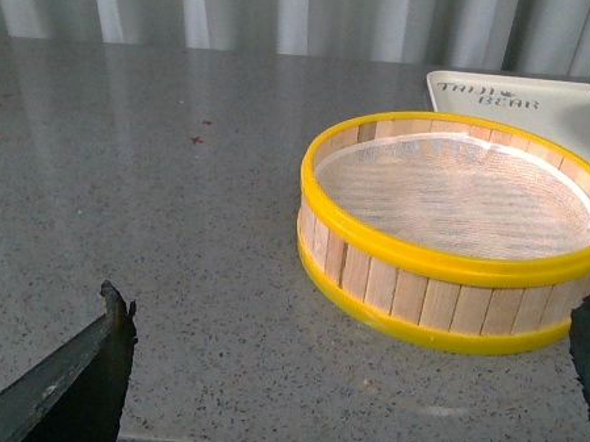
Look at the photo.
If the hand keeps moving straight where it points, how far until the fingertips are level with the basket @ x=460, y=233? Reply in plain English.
The forward offset of the basket @ x=460, y=233 from the gripper's fingertips along the tool axis is 23 cm.

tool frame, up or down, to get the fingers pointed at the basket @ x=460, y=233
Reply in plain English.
For pointing at the basket @ x=460, y=233, the required vertical shift in the gripper frame is down.

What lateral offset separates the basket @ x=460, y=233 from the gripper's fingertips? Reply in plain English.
The side offset from the fingertips to the basket @ x=460, y=233 works out to 10 cm to the right.

